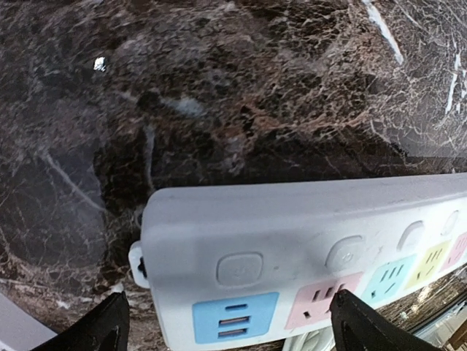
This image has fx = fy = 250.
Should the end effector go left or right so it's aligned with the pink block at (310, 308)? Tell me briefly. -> To center on the pink block at (310, 308), the arm must translate right.
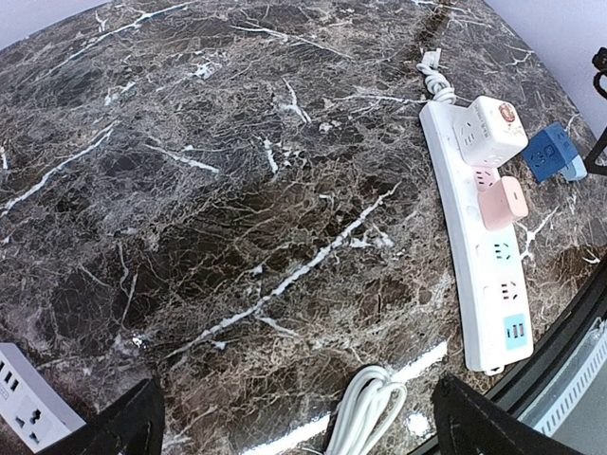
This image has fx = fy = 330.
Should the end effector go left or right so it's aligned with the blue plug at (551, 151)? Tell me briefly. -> To center on the blue plug at (551, 151), the arm must translate right.
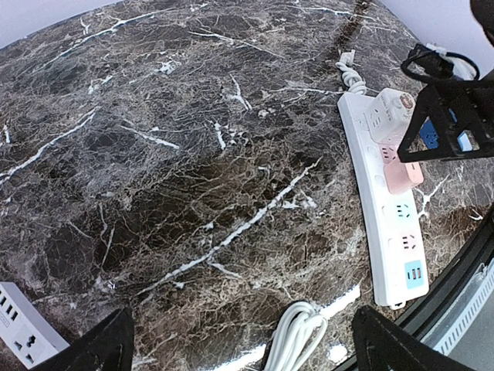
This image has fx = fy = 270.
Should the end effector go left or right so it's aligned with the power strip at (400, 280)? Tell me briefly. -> To center on the power strip at (400, 280), the arm must translate right.
